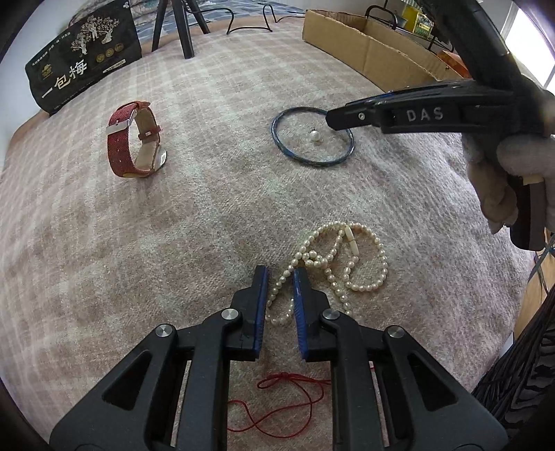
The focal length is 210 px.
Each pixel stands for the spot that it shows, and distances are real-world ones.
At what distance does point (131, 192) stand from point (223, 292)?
10.3 centimetres

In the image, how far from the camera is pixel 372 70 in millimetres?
208

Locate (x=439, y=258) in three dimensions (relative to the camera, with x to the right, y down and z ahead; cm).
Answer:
(12.6, 3.1, 13.0)

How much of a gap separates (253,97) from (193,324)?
19.8cm

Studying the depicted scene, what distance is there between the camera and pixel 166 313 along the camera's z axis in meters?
0.10

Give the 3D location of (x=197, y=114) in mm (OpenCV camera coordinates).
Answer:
(-74, -96, 171)

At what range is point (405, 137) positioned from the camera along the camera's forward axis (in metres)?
0.18

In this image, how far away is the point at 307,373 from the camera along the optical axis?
97 mm

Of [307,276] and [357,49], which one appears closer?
[307,276]

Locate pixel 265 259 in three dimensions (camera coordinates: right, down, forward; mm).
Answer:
(-7, 24, 122)

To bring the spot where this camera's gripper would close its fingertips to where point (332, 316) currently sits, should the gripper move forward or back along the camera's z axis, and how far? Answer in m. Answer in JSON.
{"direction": "back", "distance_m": 0.054}

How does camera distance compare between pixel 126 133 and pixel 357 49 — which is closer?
pixel 126 133

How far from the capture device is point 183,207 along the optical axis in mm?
131

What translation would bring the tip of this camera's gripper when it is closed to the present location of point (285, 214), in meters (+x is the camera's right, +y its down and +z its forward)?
(0.005, -0.038, 0.004)

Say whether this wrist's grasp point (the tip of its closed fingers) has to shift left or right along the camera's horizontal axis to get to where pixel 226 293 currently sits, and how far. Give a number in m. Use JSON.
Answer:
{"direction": "left", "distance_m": 0.029}

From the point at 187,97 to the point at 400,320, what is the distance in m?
0.27

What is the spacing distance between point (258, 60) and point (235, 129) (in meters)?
0.15

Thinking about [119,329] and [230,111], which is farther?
[230,111]

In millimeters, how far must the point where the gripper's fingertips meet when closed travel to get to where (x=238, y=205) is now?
50

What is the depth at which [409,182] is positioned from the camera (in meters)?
0.16

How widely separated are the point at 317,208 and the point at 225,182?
0.06 m

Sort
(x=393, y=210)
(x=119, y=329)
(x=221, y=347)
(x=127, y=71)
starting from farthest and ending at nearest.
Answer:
(x=127, y=71) → (x=393, y=210) → (x=119, y=329) → (x=221, y=347)

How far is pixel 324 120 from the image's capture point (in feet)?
0.58

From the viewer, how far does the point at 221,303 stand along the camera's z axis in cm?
11.0

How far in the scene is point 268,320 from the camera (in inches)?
4.29

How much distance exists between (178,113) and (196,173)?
0.274 feet

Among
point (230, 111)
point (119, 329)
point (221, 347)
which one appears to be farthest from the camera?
point (230, 111)
